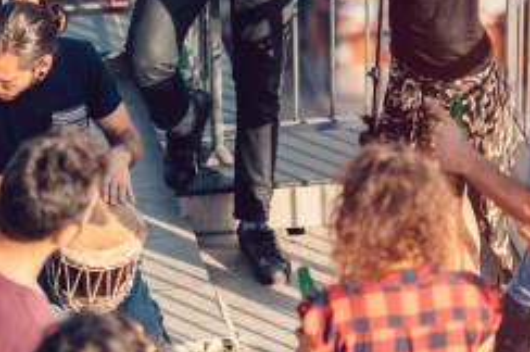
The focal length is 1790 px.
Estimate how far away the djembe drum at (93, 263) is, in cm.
486.3
